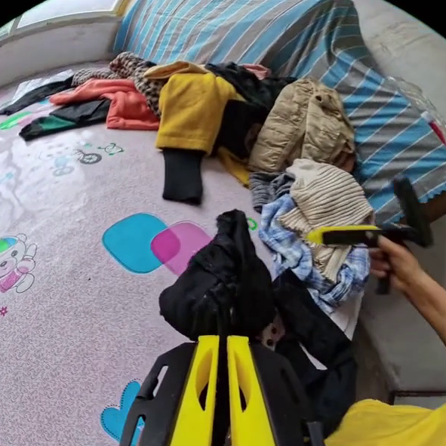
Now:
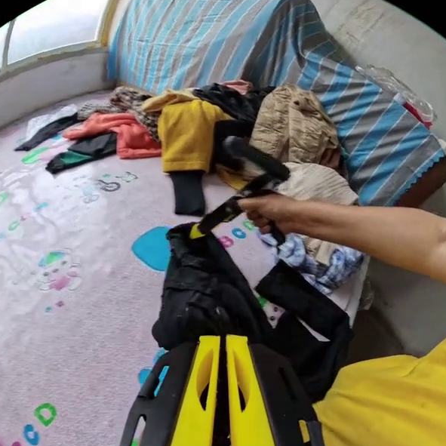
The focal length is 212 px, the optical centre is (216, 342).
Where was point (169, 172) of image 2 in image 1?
[163, 148]
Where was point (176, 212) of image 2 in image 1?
[165, 197]
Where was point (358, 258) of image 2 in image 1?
[365, 277]
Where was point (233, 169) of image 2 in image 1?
[238, 156]
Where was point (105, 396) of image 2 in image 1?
[59, 442]
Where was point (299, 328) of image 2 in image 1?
[299, 354]
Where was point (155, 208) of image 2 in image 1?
[140, 189]
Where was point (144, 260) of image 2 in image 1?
[117, 257]
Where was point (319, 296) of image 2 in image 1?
[322, 316]
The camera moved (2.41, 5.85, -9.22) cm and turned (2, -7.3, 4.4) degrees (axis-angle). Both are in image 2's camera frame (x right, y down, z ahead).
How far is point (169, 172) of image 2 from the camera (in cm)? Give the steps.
In image 1: (163, 148)
Lens distortion: too large to triangulate
Depth by eye ≈ 50.0 cm
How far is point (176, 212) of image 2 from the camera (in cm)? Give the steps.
In image 1: (165, 197)
Lens distortion: too large to triangulate
Depth by eye ≈ 47.1 cm
